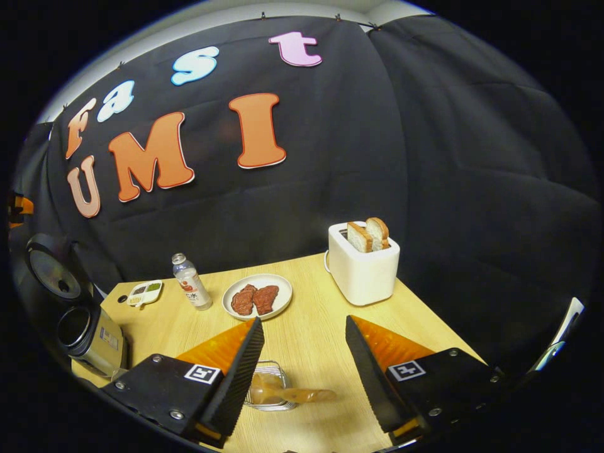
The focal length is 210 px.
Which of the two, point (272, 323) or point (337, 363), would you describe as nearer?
point (337, 363)

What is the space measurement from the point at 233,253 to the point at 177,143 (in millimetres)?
491

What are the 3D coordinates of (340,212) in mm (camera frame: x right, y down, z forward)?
(139, -56, 727)

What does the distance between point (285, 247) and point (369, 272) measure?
401mm

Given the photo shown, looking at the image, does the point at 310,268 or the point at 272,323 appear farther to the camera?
the point at 310,268

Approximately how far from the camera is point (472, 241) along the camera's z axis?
490 mm

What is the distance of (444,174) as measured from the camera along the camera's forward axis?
1.797 ft

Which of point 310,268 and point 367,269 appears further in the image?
point 310,268

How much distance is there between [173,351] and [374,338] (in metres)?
0.491

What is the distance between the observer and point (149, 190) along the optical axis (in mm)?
561

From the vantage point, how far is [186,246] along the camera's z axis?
66.4cm

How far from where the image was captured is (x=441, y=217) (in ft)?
1.984

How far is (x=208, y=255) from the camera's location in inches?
27.31

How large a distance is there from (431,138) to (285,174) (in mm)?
546

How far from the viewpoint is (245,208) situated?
66.0 cm

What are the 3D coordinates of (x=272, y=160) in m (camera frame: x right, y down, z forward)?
(-0.094, -0.245, 0.620)

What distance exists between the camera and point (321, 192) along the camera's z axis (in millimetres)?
688

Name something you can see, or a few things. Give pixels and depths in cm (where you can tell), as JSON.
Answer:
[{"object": "small clear container", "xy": [270, 384]}, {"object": "toaster", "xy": [363, 263], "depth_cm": 37.9}, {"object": "small dish", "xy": [144, 292], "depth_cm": 54.4}, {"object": "rice cooker", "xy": [85, 336]}, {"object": "worktop", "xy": [324, 327], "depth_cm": 38.6}, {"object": "bottle", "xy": [192, 282], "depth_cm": 45.4}]
